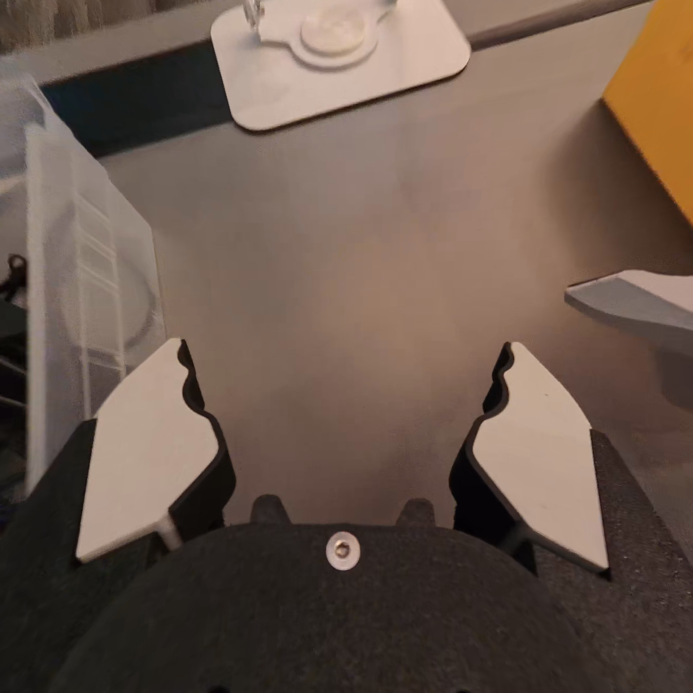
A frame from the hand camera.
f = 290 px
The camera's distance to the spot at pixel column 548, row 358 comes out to 19.7 centimetres.
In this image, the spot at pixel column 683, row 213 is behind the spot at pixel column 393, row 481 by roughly 3.4 centimetres.
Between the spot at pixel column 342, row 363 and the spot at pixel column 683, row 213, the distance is 27.7 centimetres.
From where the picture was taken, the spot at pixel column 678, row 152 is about 20.6 centimetres away.
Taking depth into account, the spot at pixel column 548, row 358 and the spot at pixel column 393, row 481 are 13.2 centimetres apart.
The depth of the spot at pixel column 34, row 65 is 30.1 centimetres.
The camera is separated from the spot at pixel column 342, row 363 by 20.4 centimetres.
